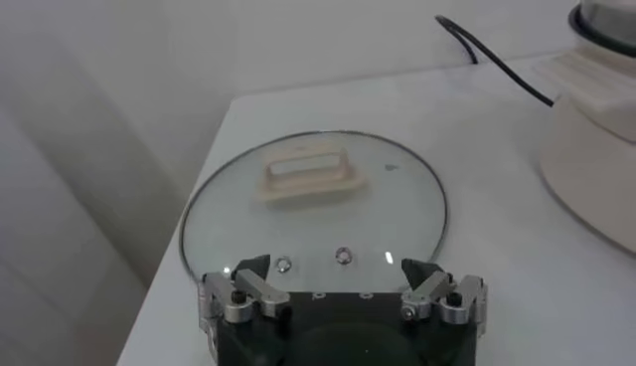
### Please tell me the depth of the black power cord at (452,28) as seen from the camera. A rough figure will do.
47 cm

